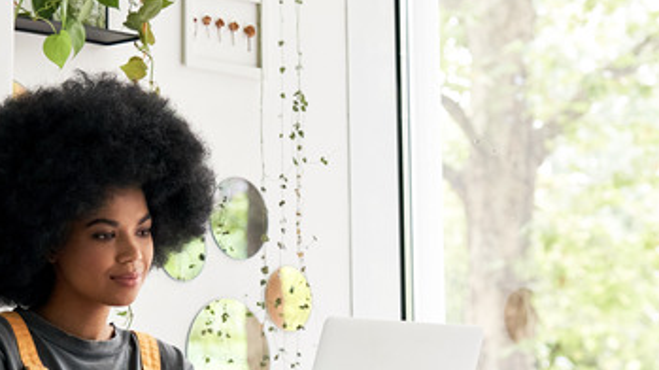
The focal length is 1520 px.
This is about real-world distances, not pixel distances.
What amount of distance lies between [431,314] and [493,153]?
557 mm

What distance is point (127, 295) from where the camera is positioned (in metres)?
2.50

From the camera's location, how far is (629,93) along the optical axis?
435 centimetres

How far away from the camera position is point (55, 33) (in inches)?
121

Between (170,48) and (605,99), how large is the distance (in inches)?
57.6

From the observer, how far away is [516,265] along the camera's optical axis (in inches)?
174

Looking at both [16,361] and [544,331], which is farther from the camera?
[544,331]

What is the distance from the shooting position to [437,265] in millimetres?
4234

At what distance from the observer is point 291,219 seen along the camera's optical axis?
370 centimetres

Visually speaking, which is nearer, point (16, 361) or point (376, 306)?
point (16, 361)

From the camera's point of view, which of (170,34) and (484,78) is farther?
(484,78)

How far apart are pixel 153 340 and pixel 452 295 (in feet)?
5.93

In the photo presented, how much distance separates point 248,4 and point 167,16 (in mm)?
261

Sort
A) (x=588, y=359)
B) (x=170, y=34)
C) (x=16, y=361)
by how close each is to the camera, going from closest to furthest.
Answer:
(x=16, y=361), (x=170, y=34), (x=588, y=359)

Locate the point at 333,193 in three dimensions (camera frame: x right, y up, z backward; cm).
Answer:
(1, -2, -383)

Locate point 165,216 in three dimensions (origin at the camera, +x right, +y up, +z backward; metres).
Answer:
(-0.29, -0.06, -2.74)

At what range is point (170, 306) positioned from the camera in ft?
11.2

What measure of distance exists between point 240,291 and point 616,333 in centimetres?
132

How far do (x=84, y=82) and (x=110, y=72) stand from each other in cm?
35

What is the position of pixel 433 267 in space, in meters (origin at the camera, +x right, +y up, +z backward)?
(0.29, -0.23, -4.23)

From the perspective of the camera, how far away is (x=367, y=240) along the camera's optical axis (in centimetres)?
389

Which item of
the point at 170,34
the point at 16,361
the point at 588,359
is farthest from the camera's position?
the point at 588,359

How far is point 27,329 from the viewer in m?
2.43
